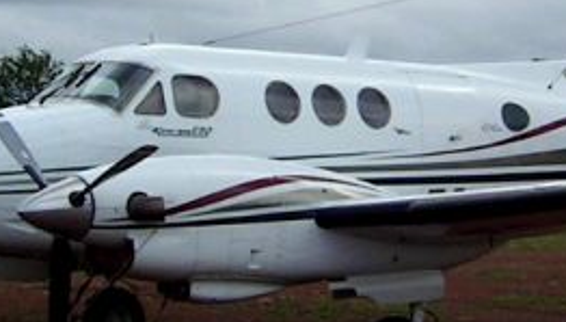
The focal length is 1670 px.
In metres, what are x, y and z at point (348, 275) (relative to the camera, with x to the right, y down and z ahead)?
(0.58, 1.00, 14.61)

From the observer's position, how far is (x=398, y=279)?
1478 centimetres

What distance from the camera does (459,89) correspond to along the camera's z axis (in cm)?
1716

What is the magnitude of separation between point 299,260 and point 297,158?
1.69 m

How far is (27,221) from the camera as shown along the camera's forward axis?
13963mm

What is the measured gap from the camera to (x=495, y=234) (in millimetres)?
14857

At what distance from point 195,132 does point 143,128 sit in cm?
52

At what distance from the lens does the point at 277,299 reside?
73.5 ft

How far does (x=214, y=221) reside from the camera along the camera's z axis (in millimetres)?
14093

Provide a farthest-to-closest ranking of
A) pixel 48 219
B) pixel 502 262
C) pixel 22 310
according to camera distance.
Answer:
pixel 502 262
pixel 22 310
pixel 48 219

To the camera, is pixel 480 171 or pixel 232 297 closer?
pixel 232 297

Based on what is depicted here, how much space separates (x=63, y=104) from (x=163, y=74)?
36.9 inches

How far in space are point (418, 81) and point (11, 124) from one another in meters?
4.42

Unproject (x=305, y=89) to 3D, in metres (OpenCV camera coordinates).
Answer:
(0.22, -0.69, 16.06)

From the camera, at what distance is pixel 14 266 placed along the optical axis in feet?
51.3

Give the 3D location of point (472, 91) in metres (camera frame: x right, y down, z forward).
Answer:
(1.96, -0.72, 17.25)

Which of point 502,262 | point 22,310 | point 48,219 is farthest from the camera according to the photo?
point 502,262

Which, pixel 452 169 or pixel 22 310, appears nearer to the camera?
pixel 452 169

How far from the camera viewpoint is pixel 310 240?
14358 mm

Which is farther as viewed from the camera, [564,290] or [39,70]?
[39,70]

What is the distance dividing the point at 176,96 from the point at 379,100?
2.22 metres

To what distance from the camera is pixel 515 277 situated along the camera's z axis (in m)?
25.8

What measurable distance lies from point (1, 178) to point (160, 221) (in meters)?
1.52
